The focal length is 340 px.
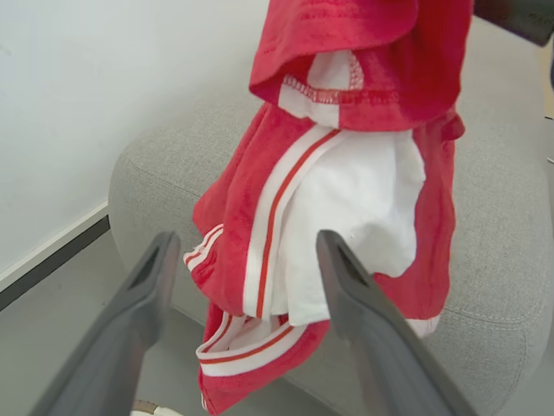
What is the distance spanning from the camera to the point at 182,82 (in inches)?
31.57

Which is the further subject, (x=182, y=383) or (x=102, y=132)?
(x=102, y=132)

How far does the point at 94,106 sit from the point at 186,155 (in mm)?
299

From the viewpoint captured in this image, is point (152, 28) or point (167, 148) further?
point (152, 28)

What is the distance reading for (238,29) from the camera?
2.994ft

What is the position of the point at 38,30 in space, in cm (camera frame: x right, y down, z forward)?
(-36.3, -27.4, 48.1)

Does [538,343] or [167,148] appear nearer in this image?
[538,343]

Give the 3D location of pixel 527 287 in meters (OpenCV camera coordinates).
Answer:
(0.226, 0.072, 0.325)

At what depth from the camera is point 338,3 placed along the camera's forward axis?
138mm

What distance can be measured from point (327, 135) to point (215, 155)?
11.86 inches

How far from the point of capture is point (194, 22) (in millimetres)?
766

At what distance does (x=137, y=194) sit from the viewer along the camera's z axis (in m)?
0.458

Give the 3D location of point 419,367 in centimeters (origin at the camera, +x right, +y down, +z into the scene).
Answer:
(2.7, 3.1, 6.7)

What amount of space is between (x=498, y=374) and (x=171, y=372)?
470mm

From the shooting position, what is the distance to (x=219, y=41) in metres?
0.866

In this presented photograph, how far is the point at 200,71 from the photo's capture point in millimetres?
847

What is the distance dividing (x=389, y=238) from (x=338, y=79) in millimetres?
78

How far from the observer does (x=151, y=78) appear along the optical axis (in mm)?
715

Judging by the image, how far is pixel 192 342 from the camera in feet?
1.954

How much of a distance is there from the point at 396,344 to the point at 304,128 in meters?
0.115

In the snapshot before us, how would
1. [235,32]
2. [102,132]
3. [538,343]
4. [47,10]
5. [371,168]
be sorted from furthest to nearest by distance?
[235,32] > [102,132] > [47,10] > [538,343] > [371,168]

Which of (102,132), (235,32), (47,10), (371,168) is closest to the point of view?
(371,168)

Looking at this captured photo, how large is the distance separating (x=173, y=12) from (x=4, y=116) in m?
0.405
